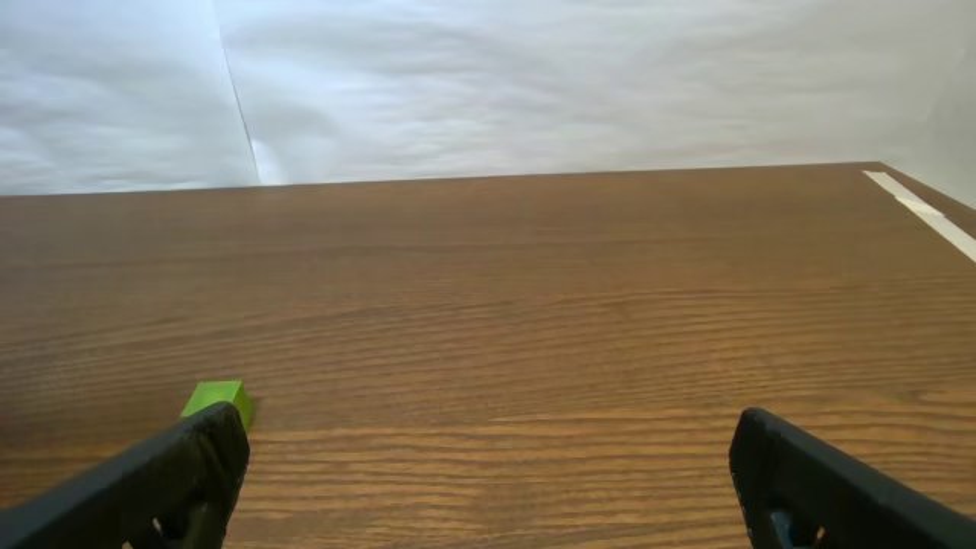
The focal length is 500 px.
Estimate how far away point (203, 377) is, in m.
0.35
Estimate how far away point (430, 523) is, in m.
0.26
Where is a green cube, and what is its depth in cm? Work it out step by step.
Position in the image: (215, 391)
Opposite edges: (192, 394), (252, 406)
Size in the image = sqrt((252 - 192)^2 + (406 - 394)^2) = 61 px
Actual size: about 3.5 cm
Depth = focal length * actual size / size in the image = 500 * 3.5 / 61 = 28.7 cm
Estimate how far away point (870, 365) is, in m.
0.34
